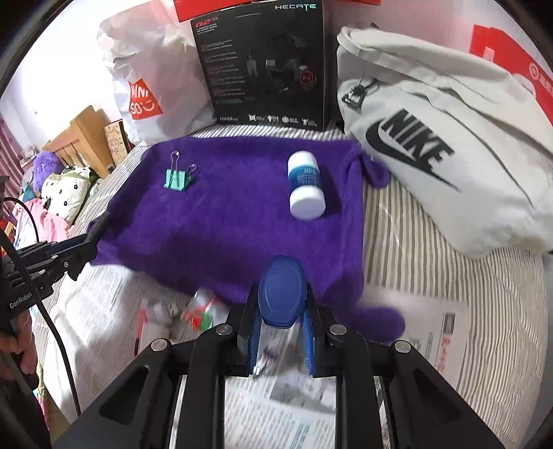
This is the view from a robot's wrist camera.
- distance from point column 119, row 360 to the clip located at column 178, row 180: 24.8 cm.
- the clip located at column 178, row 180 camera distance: 26.8 cm.
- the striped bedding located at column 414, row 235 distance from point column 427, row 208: 3.8 cm.
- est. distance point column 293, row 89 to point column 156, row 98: 23.0 cm.
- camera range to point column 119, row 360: 15.1 cm.
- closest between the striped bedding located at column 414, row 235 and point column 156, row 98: The striped bedding located at column 414, row 235.
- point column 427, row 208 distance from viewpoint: 20.8 cm.
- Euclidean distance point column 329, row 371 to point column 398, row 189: 25.4 cm.
